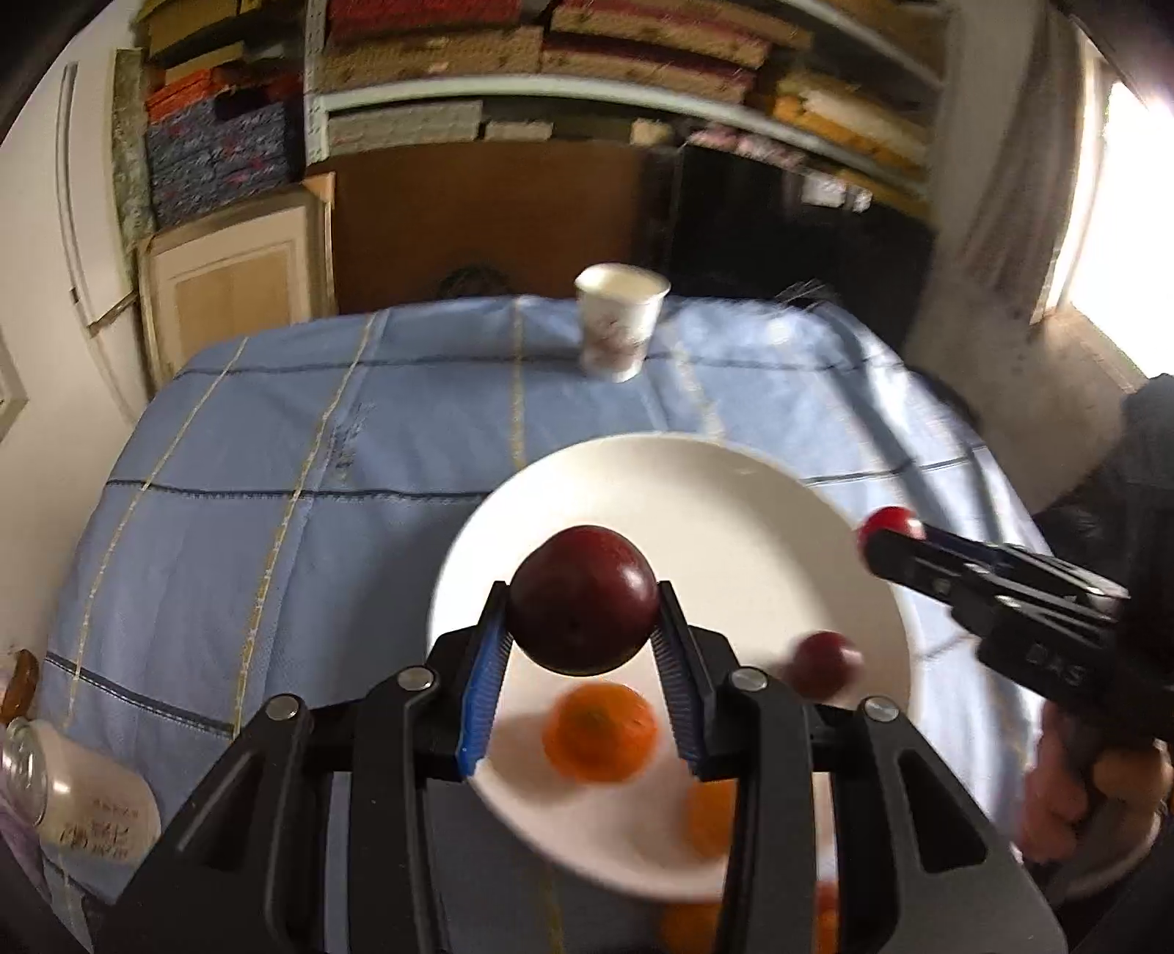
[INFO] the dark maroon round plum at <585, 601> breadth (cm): 3.9
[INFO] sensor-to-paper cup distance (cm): 33.1
